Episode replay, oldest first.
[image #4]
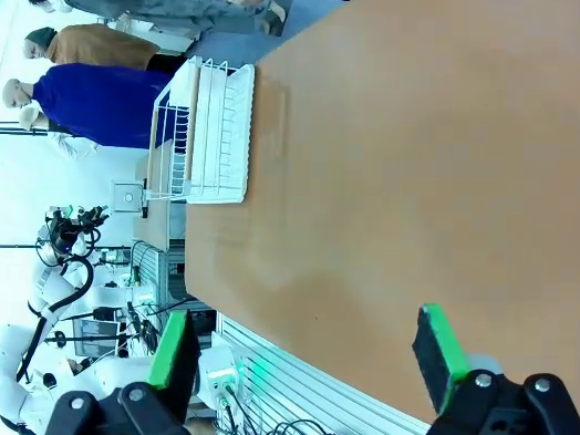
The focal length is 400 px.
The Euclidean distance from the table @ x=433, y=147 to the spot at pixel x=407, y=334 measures 23.3 cm.
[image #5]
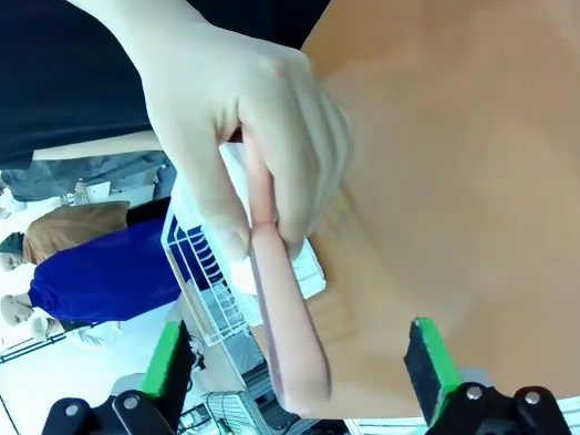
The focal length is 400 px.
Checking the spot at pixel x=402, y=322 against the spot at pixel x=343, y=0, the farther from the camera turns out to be the spot at pixel x=402, y=322.
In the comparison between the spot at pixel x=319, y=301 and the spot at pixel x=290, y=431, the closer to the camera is the spot at pixel x=319, y=301.
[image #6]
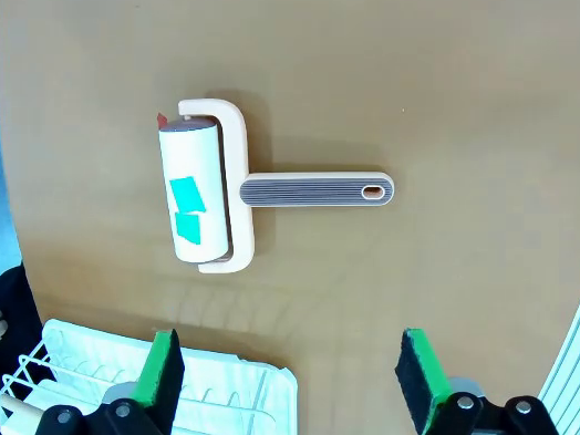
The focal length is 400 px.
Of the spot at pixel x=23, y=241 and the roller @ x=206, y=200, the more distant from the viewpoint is the spot at pixel x=23, y=241.
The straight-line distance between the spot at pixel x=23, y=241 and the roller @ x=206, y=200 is 28.3 cm.
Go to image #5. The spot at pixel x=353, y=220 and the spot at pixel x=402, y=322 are 17.4 cm apart.
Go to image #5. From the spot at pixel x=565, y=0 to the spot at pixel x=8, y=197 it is 256.5 cm.
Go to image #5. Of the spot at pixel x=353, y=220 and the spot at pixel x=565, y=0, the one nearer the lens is the spot at pixel x=565, y=0.
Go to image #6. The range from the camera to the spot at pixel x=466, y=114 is 27.2 cm.
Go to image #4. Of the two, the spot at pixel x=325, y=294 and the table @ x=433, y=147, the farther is the spot at pixel x=325, y=294.
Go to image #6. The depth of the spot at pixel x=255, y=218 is 34.0 cm.
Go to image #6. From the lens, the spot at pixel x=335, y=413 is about 41.5 cm away.
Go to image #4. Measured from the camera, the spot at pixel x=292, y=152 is 73.7 cm away.
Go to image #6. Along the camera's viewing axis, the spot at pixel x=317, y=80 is 28.6 cm out.
